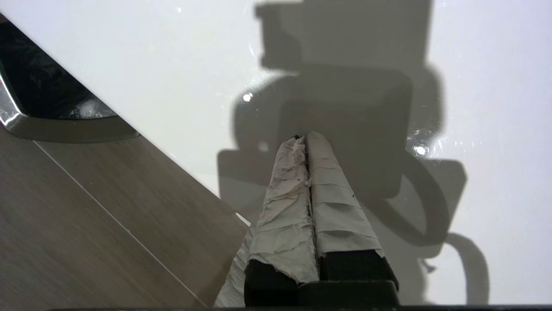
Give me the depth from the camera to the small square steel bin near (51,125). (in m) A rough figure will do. Approximately 0.37 m.
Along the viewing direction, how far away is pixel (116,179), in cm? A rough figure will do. Approximately 49 cm.
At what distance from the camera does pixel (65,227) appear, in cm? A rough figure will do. Approximately 39 cm.
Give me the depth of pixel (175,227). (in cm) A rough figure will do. Approximately 54 cm.
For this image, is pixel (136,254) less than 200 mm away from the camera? No.
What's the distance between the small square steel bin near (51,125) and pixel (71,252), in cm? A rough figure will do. Approximately 18 cm.
